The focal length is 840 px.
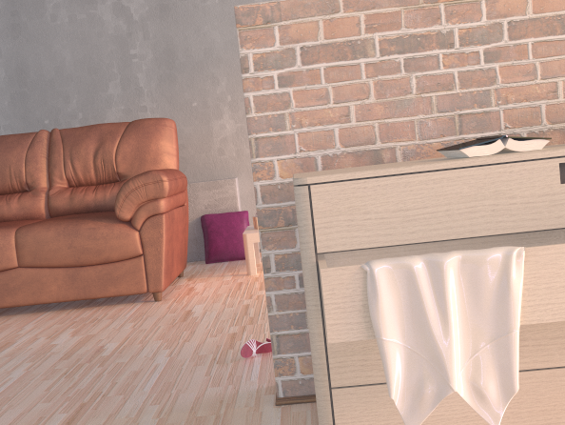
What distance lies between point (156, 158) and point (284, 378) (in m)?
2.79

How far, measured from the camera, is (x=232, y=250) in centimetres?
552

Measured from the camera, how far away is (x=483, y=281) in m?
1.54

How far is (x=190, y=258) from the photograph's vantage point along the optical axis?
5.74m

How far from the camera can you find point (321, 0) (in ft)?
7.14

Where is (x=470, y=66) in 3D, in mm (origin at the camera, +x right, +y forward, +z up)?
(477, 2184, 371)

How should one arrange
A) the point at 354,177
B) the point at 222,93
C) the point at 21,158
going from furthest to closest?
the point at 222,93, the point at 21,158, the point at 354,177

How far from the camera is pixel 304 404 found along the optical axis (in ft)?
7.34

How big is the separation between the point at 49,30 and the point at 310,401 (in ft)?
14.2

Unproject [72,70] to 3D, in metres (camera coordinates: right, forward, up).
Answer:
(-1.46, 5.83, 0.99)

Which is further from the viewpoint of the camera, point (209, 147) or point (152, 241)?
point (209, 147)

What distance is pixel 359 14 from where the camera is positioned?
2178 mm

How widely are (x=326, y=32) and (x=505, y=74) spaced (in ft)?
1.53

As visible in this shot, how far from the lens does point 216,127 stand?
5.85m

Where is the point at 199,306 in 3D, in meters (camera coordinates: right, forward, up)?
(-0.39, 3.94, -0.44)

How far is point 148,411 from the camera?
232cm

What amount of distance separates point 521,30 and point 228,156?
3.81 m

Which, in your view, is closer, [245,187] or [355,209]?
[355,209]

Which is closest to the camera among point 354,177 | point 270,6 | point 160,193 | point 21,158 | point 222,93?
point 354,177

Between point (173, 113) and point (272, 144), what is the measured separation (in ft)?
12.3

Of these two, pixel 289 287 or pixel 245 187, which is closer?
pixel 289 287

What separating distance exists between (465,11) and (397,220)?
706 mm

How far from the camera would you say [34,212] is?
15.6 feet
